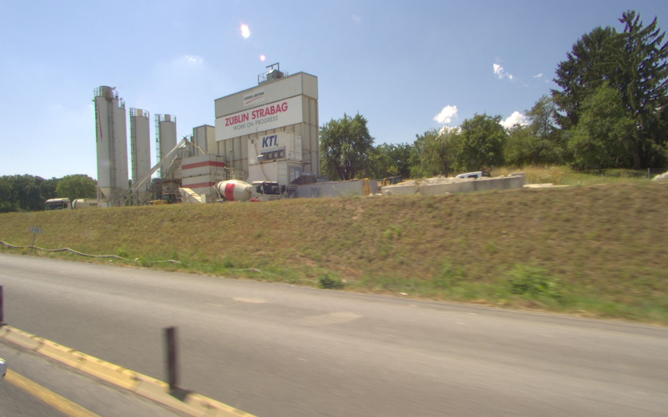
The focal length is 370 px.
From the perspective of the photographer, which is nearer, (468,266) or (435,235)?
(468,266)

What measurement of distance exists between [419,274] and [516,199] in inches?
176

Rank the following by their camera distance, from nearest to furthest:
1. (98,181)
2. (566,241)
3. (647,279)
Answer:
(647,279), (566,241), (98,181)

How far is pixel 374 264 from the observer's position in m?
11.9

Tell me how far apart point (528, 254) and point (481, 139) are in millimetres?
45260

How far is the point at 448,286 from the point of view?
30.0ft

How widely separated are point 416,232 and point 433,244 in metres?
0.99

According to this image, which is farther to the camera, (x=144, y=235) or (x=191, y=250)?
(x=144, y=235)

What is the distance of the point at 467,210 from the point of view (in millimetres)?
12698

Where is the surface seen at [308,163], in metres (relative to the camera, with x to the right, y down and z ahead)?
(-2.91, -4.94, 42.80)

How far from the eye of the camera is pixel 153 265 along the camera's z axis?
13580 mm

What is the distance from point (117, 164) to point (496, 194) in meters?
53.7

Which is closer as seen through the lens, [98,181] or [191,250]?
[191,250]

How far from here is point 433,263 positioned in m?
11.0

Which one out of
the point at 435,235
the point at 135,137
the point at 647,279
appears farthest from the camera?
the point at 135,137

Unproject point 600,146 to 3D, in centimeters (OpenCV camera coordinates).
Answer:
(3326, -743, 4631)

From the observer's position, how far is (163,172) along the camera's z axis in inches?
2578

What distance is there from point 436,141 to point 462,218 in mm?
37433

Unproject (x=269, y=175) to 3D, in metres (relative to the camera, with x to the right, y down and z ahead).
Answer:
(-7.15, -3.44, 41.09)

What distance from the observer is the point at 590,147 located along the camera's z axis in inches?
1842

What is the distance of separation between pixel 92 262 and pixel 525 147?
5261cm

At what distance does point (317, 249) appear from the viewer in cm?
1357

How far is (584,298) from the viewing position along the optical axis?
717 cm
